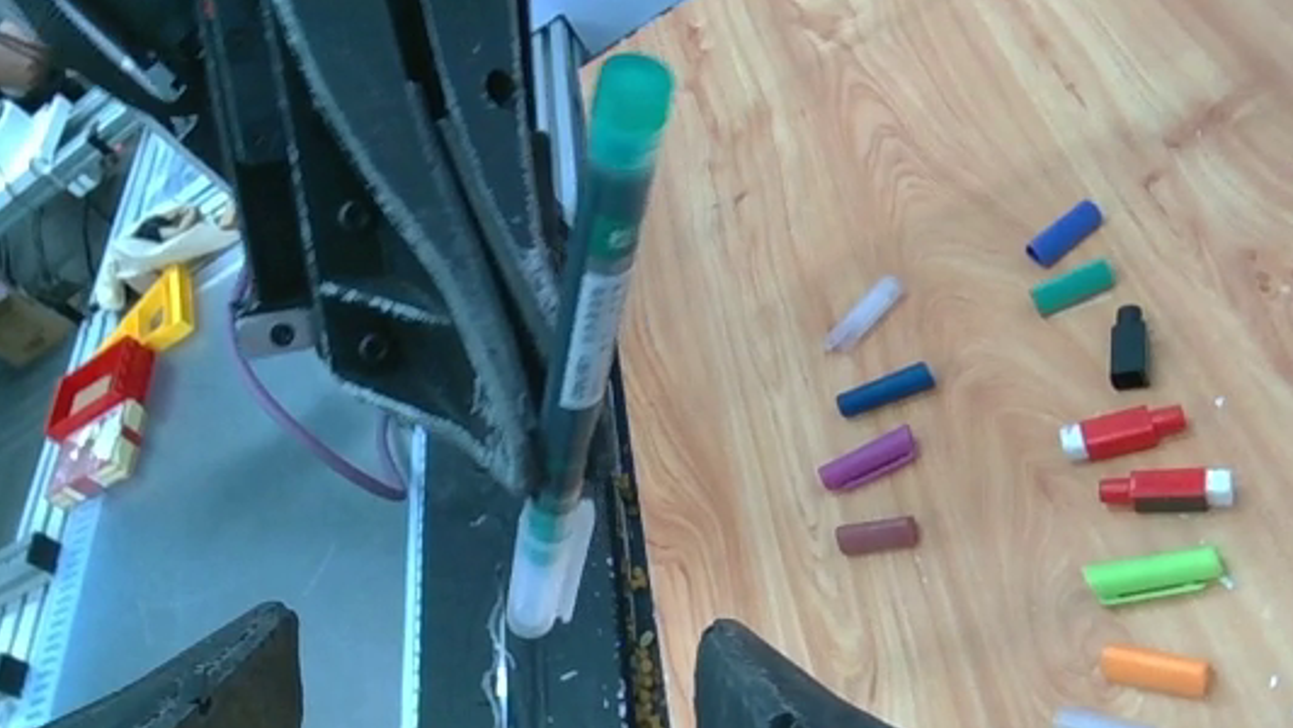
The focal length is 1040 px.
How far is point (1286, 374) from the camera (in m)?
0.366
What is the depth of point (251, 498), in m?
0.722
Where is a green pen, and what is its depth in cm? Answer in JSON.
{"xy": [1158, 573], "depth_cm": 35.1}
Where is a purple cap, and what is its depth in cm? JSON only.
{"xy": [886, 452], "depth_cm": 43.6}
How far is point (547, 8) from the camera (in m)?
0.791
